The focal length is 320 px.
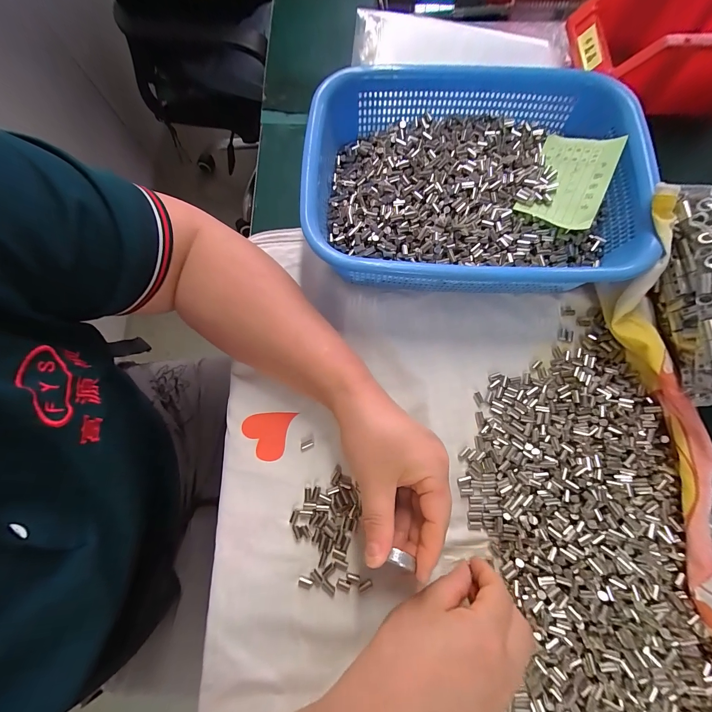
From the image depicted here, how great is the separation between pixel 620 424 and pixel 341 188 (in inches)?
12.71

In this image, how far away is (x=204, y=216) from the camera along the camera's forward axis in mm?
270

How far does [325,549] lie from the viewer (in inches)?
10.20

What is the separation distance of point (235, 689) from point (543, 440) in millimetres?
307

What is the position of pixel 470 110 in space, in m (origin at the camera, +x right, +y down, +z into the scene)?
(0.113, -0.242, 0.316)

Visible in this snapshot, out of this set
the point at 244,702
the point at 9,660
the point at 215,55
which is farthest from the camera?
the point at 215,55

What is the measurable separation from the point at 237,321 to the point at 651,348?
0.324 metres

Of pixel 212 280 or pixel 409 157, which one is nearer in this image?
pixel 212 280

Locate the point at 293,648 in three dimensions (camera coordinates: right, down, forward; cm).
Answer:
(-4.8, 22.2, 24.4)

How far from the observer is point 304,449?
28.2cm

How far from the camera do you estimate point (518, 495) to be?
0.262 m

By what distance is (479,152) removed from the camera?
1.012 ft

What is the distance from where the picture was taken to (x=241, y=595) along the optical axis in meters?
0.252

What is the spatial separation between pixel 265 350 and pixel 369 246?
0.133m

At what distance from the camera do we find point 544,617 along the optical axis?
238 millimetres

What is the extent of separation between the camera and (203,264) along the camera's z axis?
0.254 meters

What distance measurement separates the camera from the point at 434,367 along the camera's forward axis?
0.296 meters

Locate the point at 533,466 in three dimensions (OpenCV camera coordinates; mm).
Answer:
(147, 92, 265)

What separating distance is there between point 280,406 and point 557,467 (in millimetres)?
238

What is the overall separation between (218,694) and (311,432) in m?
0.198

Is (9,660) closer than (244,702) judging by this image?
Yes

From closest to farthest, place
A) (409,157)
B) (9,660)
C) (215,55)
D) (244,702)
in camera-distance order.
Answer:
1. (9,660)
2. (244,702)
3. (409,157)
4. (215,55)

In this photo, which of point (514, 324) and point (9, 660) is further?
point (514, 324)
